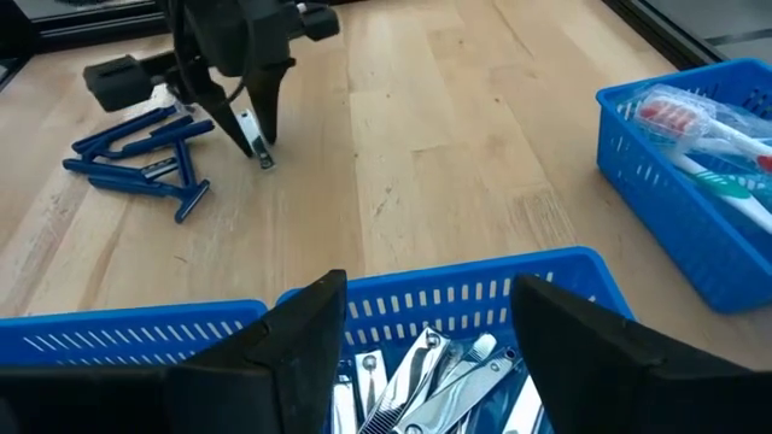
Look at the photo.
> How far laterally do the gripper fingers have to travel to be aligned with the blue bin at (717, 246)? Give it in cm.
15 cm right
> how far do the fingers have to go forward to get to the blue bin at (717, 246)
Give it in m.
around 0.08 m
